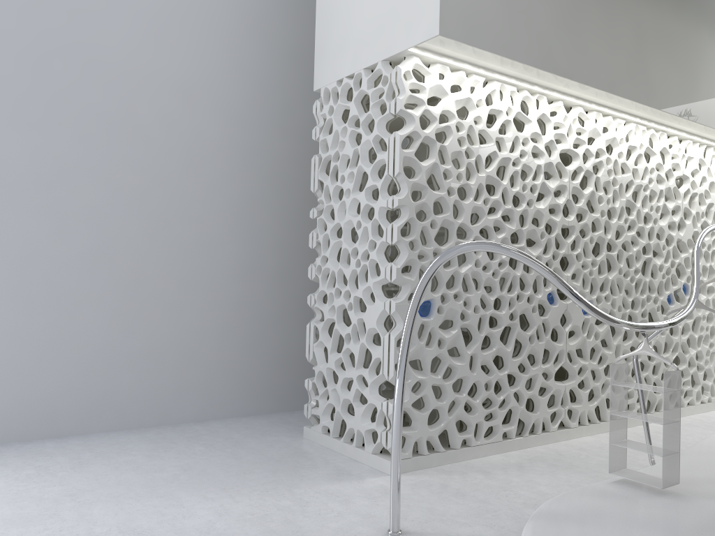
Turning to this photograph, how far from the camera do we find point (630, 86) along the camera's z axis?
5589 millimetres

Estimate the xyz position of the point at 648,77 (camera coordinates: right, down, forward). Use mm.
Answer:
(2704, -1769, 5757)

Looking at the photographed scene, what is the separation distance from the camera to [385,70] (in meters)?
4.73

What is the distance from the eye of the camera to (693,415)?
697cm

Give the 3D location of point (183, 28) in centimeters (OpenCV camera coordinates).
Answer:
(-166, -229, 594)

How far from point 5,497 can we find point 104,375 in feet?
5.69

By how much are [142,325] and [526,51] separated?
4060 mm

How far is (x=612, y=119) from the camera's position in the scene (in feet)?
20.1

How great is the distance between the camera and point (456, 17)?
4334mm

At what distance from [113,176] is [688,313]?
4815 millimetres

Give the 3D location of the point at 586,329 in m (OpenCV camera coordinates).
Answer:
(2.17, 0.58, 5.89)

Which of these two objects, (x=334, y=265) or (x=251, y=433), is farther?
(x=251, y=433)

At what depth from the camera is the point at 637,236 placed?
646cm

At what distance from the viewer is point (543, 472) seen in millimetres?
4691

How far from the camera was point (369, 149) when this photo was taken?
494cm

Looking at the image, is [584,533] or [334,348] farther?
[334,348]

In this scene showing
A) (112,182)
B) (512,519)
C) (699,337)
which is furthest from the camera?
(699,337)

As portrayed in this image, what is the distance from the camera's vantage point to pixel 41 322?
17.1 ft

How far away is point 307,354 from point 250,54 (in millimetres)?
3133

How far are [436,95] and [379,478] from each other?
291 centimetres

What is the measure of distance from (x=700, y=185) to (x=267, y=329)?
17.5 ft

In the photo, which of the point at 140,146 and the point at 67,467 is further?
the point at 140,146

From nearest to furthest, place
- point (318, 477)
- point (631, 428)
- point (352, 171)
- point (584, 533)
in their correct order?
point (584, 533) < point (318, 477) < point (352, 171) < point (631, 428)
